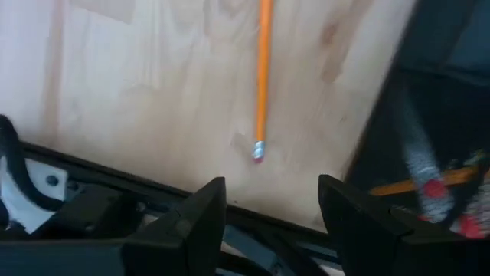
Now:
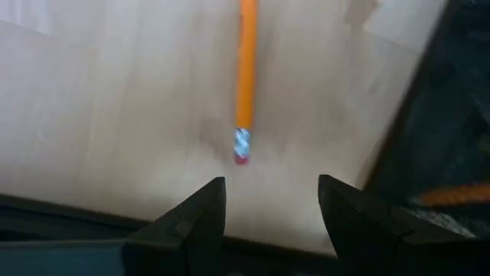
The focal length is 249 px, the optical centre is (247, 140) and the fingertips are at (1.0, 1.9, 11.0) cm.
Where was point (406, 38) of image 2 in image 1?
[363, 91]
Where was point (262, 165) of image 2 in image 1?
[272, 165]
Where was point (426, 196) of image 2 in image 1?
[375, 190]
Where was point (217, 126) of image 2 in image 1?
[244, 139]
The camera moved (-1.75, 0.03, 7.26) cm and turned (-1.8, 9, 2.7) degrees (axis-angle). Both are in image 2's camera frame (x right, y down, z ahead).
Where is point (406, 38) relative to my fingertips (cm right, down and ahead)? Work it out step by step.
In image 1: (363, 91)
Lens distortion: small
Without the rotation = (363, 91) rotated by (1.8, -9, -2.7) degrees = (316, 82)
Disparity in x = 316 - 406 = -90 px
Pixels from centre = 316 - 247 = 69 px
Depth = (focal length * move right - pixels from centre * move ahead) / disparity = (249 * (-1.75) - 69 * 7.26) / (-90) = (-435.75 - 500.94) / (-90) = -936.69 / (-90) = 10.4 cm
Right of the camera ≈ 6.8 cm
Down from the camera ≈ -4.3 cm
Offset = (right, down, depth) - fingertips = (6.8, -4.3, 10.4) - (1.0, 1.9, 11.0) = (5.8, -6.2, -0.6) cm
If I closed now, would that point be between the fingertips? no
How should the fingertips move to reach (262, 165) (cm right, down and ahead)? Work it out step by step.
In image 1: (272, 165)
Lens distortion: small
Without the rotation = (272, 165) rotated by (1.8, -9, -2.7) degrees = (234, 157)
Disparity in x = 234 - 262 = -28 px
Pixels from centre = 234 - 247 = -13 px
Depth = (focal length * move right - pixels from centre * move ahead) / disparity = (249 * (-1.75) - (-13) * 7.26) / (-28) = (-435.75 - (-94.38)) / (-28) = -341.37 / (-28) = 12.2 cm
Right of the camera = (x - centre x) * depth / focal length = (262 - 247) * 12.2 / 249 = 0.7 cm
Down from the camera = (y - centre y) * depth / focal length = (165 - 140) * 12.2 / 249 = 1.2 cm
Offset = (right, down, depth) - fingertips = (0.7, 1.2, 12.2) - (1.0, 1.9, 11.0) = (-0.3, -0.7, 1.2) cm
If I closed now, would that point be between the fingertips? maybe
